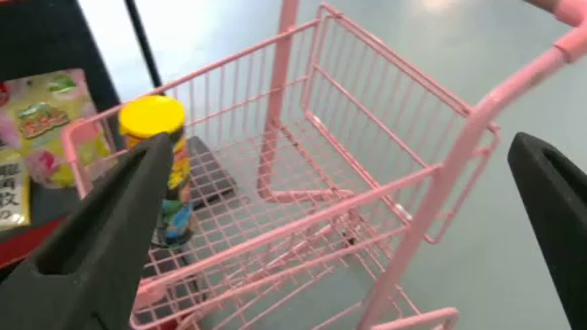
sensor-to-spot at pixel x=237, y=35 distance (centimeters): 227
the spot at pixel x=439, y=262 z-depth (centimeters): 127
depth margin the spot at pixel x=336, y=329 over the spot at pixel x=14, y=40 (centimeters): 29
the spot at pixel x=230, y=12 depth from viewpoint (centimeters): 240
the spot at pixel x=535, y=39 range from camera (centimeters): 218
the spot at pixel x=260, y=305 depth estimate (centimeters): 115
line length the spot at pixel x=230, y=12 to the spot at pixel x=237, y=35 (centimeters): 21
